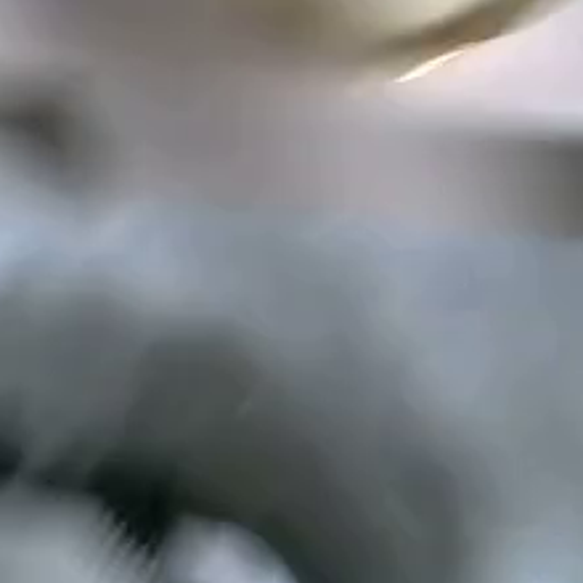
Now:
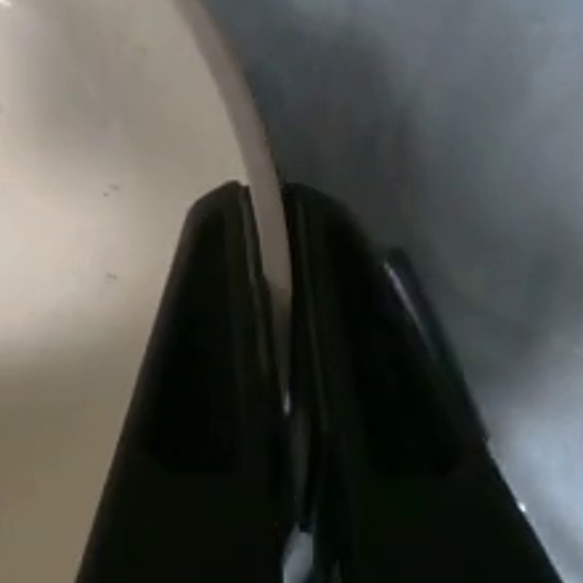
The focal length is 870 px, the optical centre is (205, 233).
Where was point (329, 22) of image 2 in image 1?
[209, 316]
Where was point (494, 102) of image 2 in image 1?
[367, 350]
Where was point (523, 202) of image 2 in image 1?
[421, 433]
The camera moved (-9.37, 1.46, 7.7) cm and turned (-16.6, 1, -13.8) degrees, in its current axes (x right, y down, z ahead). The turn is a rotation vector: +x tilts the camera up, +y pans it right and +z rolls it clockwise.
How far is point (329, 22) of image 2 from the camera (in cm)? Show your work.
Same point in image 1: (209, 316)
Lens distortion: small
With the camera's turn undone = (209, 316) rotated by (16.6, -1, 13.8) degrees = (204, 61)
Parallax in x = 204 - 329 = -125 px
Pixels from centre = 204 - 205 = -1 px
Depth = (focal length · move right - pixels from centre · move ahead) / parallax = (870 · (-9.37) - (-1) · 7.7) / (-125) = (-8151.9 - (-7.7)) / (-125) = -8144.2 / (-125) = 65.2 cm
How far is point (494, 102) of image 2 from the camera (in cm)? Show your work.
Same point in image 1: (367, 350)
Lens distortion: small
With the camera's turn undone = (367, 350) rotated by (16.6, -1, 13.8) degrees = (349, 132)
Parallax in x = 349 - 494 = -145 px
Pixels from centre = 349 - 205 = 144 px
Depth = (focal length · move right - pixels from centre · move ahead) / parallax = (870 · (-9.37) - 144 · 7.7) / (-145) = (-8151.9 - 1108.8) / (-145) = -9260.7 / (-145) = 63.9 cm
